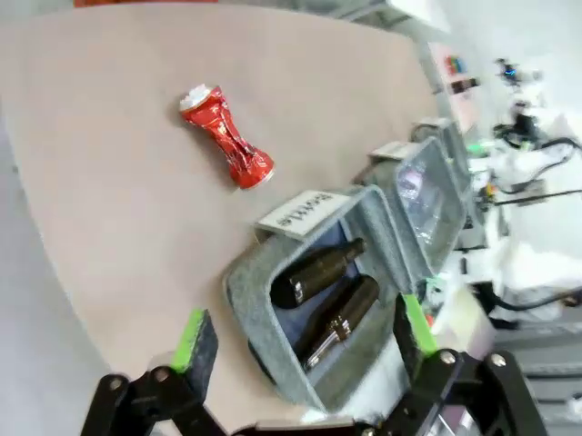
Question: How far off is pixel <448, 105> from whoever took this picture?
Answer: Roughly 169.4 centimeters.

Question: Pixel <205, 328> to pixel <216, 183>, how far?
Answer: Roughly 27.3 centimeters.

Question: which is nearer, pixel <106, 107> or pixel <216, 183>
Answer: Pixel <106, 107>.

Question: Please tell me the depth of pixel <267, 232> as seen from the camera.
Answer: Roughly 42.5 centimeters.

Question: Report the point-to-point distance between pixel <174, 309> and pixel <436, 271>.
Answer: Roughly 47.9 centimeters.

